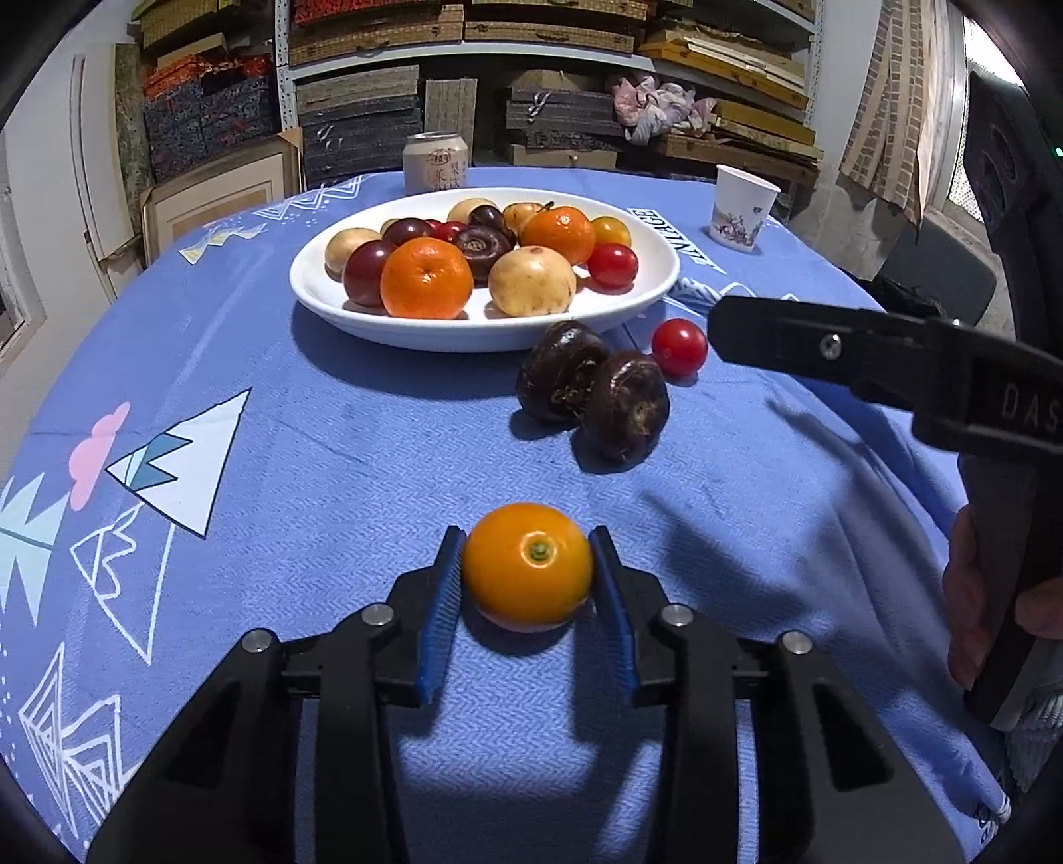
Is the small orange fruit near <527, 565> small enough across to fit a 2 cm opening? Return a boolean.

False

Could you estimate how far the blue patterned cloth near <331, 465> is from the camera in cm? Just the number.

15.7

